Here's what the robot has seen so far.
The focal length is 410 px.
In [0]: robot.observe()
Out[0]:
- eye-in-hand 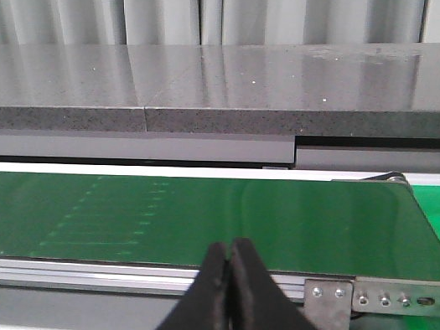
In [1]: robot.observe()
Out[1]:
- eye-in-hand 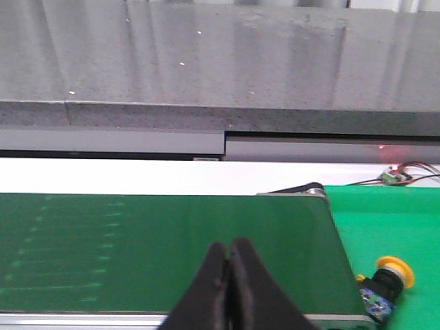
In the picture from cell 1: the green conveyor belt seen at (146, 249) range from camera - 15.2in
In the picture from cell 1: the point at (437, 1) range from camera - 44.6in
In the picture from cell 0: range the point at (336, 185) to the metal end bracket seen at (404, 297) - 6.0in
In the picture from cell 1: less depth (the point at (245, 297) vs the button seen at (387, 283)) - the point at (245, 297)
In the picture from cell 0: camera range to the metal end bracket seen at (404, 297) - 11.2in
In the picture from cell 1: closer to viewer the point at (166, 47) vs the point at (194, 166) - the point at (194, 166)
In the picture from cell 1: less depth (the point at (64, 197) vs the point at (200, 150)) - the point at (64, 197)
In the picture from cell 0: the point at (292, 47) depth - 45.5in
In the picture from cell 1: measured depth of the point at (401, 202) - 20.7in
